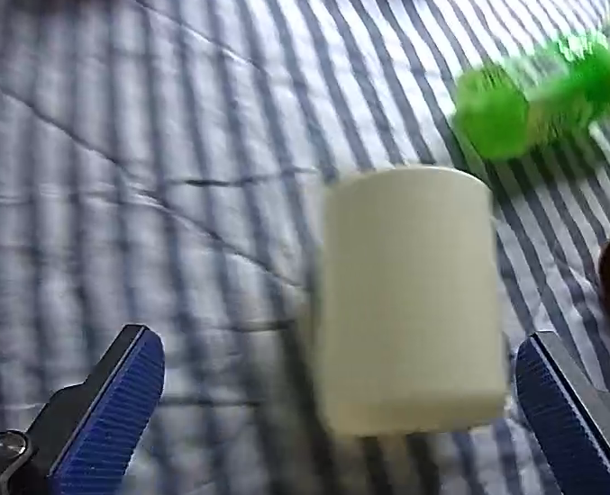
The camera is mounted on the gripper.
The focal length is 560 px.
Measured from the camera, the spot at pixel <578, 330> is 11.3 in away.
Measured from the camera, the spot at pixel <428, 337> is 7.3 in away.
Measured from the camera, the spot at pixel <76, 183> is 10.0 in away.
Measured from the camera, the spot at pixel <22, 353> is 8.3 in away.
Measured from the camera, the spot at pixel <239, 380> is 9.1 in away.
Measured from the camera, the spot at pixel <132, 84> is 11.4 in away.
